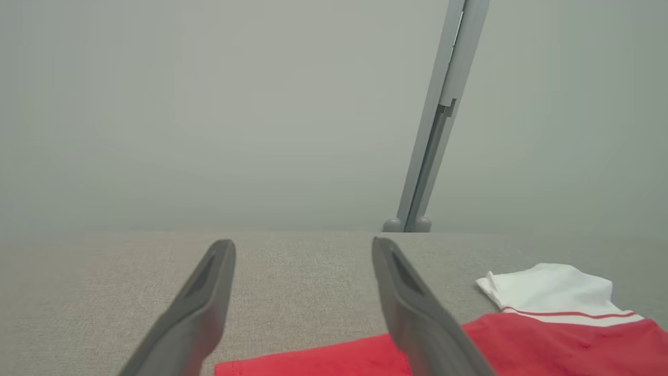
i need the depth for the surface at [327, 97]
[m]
about 0.643 metres

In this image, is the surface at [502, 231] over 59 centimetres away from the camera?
yes

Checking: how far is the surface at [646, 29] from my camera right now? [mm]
about 712 millimetres

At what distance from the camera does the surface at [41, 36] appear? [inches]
about 19.9 inches

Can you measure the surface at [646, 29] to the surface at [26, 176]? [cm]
about 120.0 centimetres

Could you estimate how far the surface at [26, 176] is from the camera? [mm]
about 574 millimetres

